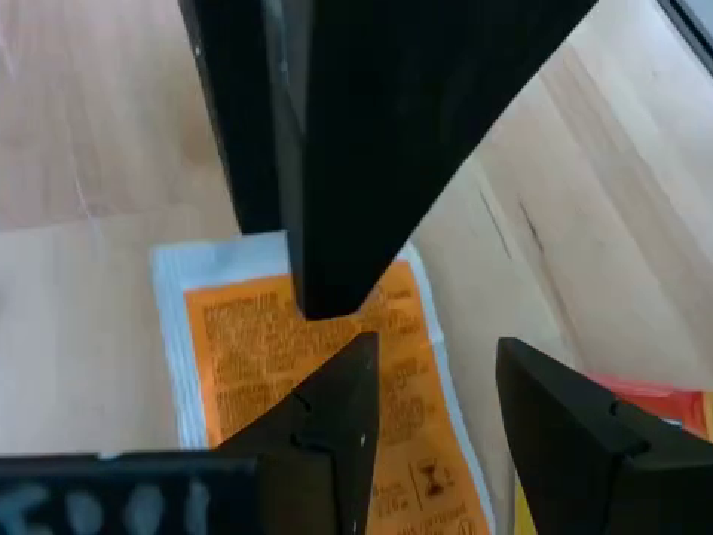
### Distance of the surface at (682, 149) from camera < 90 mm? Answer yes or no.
no

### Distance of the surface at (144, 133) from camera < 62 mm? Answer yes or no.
no

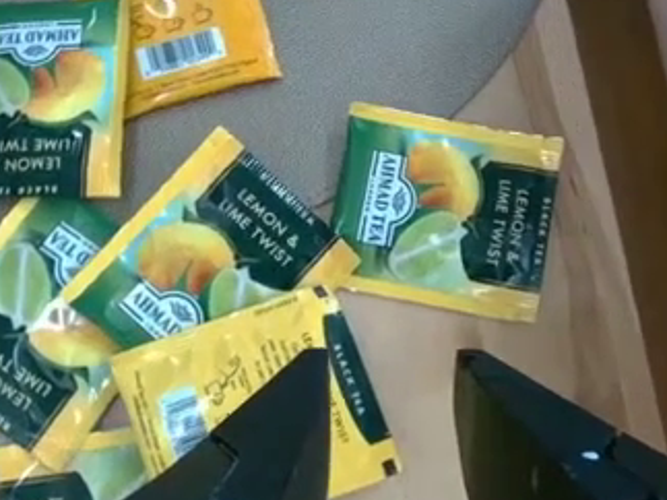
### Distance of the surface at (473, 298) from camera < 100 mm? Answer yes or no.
no

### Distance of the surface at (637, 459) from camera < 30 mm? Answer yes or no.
no

